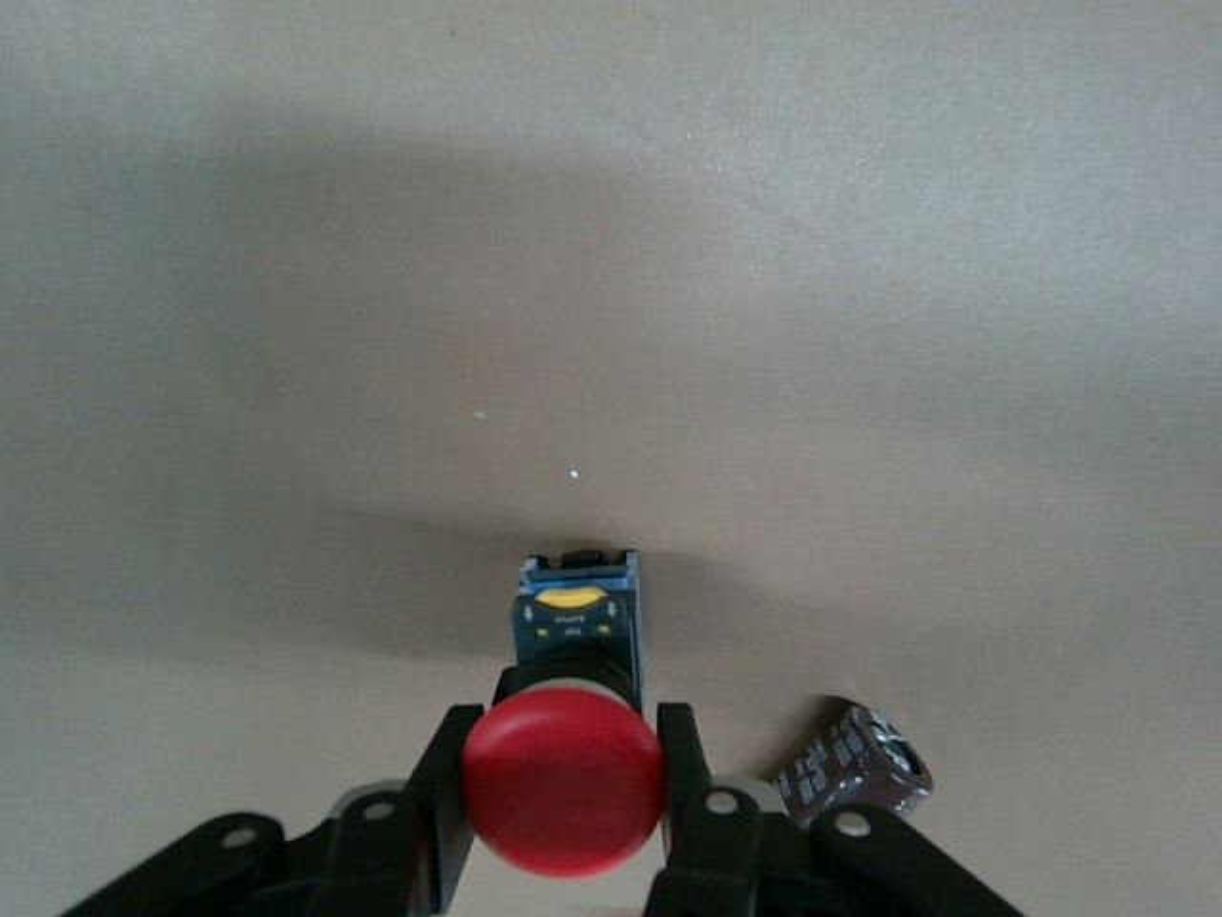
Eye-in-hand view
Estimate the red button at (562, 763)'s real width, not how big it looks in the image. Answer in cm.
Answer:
3.5
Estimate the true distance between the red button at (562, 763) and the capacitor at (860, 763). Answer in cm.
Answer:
11.3
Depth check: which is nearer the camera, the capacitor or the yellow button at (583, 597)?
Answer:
yellow button
